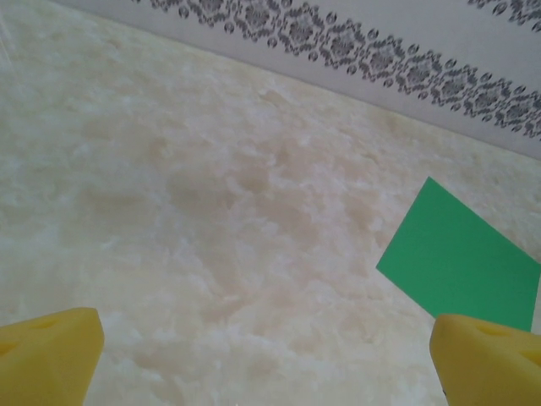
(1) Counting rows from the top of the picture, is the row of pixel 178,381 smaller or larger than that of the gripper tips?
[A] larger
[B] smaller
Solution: [A] larger
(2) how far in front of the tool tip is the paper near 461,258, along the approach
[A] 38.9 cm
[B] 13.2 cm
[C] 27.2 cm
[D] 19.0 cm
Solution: [C] 27.2 cm
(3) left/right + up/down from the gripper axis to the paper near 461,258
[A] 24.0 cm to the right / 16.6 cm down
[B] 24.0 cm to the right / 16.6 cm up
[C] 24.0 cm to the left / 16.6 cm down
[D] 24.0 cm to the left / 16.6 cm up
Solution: [A] 24.0 cm to the right / 16.6 cm down
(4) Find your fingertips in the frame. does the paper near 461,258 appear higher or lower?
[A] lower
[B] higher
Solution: [B] higher
